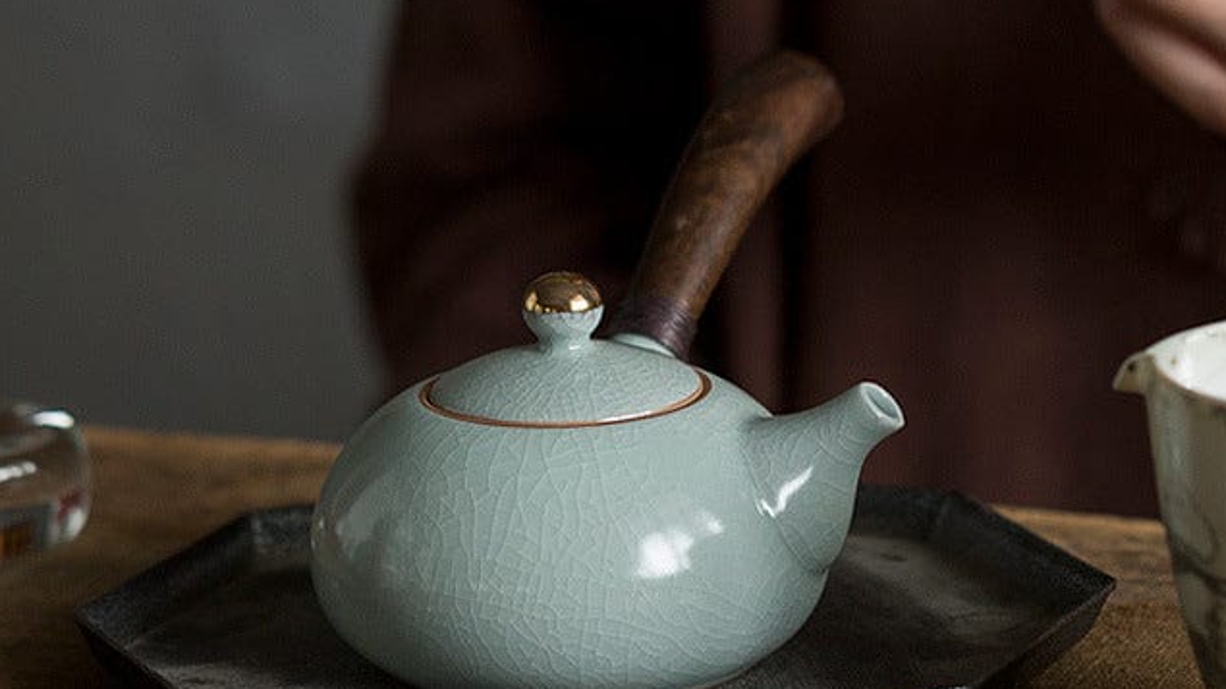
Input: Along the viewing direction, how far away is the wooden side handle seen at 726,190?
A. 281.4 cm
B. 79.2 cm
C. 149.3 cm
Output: B.
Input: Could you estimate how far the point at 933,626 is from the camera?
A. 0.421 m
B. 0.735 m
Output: B.
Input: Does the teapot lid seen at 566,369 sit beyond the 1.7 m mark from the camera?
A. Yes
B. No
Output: B.
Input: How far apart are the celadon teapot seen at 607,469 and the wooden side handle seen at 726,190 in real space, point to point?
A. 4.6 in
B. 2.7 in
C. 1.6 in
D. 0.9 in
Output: A.
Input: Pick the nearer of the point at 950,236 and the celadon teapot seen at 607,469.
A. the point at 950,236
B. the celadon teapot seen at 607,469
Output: B.
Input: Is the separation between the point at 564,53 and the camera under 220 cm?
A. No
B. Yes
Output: B.
